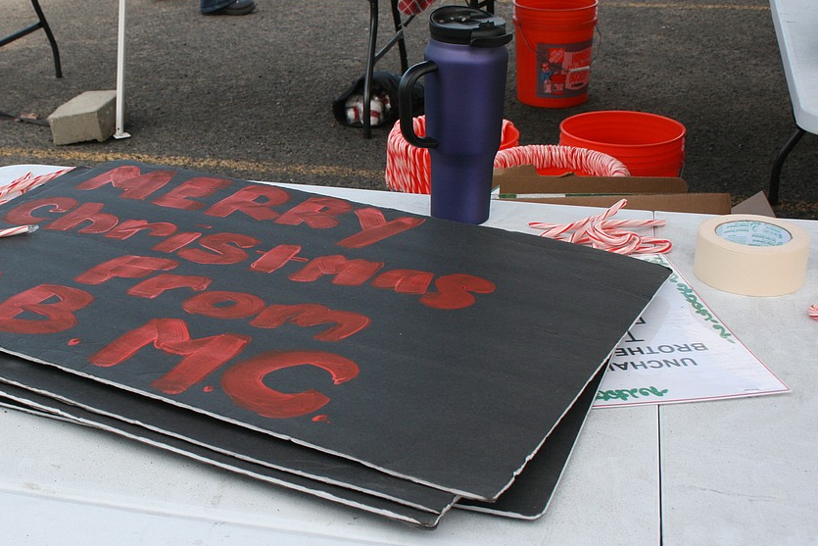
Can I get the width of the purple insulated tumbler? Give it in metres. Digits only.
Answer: 0.14
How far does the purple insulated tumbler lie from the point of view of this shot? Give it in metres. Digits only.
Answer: 1.95
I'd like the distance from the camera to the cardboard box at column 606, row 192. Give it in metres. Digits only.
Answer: 2.29
